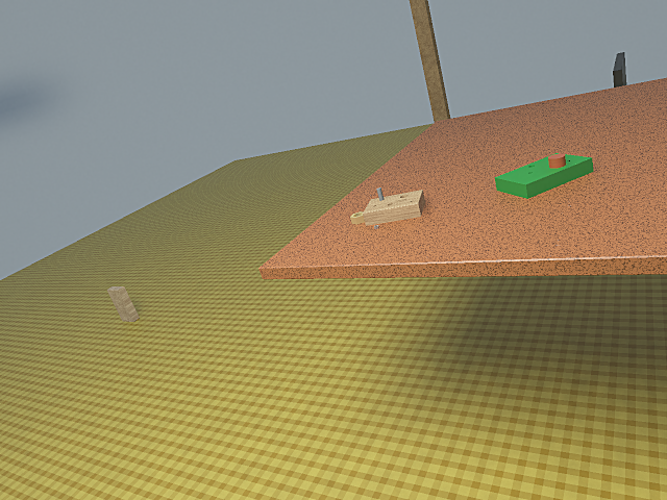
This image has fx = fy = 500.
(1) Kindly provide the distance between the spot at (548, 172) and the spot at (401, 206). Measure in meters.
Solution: 0.302 meters
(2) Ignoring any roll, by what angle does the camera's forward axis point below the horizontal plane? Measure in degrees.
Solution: 21 deg
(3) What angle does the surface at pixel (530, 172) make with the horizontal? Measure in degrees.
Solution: 0 deg
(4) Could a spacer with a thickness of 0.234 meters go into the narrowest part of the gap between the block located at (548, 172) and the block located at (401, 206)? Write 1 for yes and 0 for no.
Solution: 0
